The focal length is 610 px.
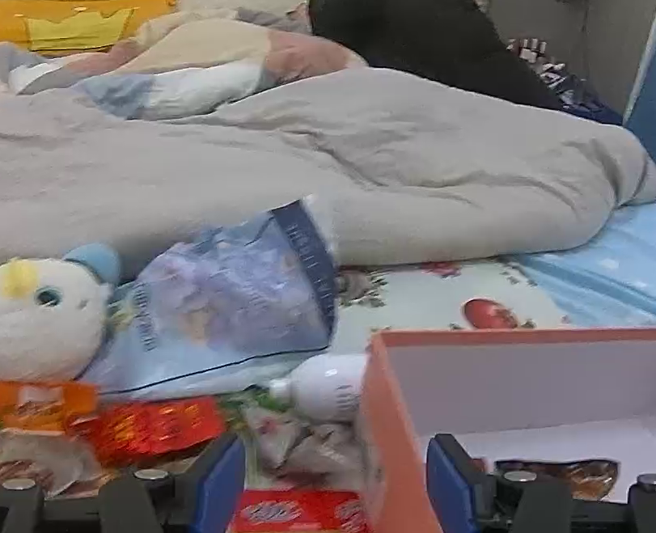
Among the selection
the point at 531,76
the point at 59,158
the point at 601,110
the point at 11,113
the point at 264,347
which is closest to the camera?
the point at 264,347

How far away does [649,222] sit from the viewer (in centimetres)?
99.9

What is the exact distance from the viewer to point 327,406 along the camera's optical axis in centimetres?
48.9

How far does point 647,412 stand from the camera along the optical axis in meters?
0.559

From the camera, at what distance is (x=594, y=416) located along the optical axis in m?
0.545

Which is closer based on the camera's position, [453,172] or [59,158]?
[59,158]

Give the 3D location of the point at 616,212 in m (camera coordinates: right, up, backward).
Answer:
(0.519, 0.104, -1.003)

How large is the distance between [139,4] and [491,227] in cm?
132.4

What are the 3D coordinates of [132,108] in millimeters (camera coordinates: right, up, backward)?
(-328, 268, -959)

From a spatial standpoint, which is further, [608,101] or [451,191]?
[608,101]

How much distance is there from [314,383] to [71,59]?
98.0 cm

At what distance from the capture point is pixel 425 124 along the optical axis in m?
0.936

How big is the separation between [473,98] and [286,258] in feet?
2.119

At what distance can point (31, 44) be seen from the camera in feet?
4.420

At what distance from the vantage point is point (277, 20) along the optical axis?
140.8 cm

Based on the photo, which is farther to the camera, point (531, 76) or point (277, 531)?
point (531, 76)

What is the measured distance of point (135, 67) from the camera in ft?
3.387

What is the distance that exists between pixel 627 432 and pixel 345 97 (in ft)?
2.087

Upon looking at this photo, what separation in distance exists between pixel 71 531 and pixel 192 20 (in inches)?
50.36

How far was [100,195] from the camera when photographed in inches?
25.14

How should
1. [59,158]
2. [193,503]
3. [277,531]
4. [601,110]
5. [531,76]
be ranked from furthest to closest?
[601,110] → [531,76] → [59,158] → [277,531] → [193,503]

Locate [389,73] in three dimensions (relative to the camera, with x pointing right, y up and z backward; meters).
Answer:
(0.100, 0.321, -0.966)

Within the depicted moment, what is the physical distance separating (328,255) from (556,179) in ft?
1.574
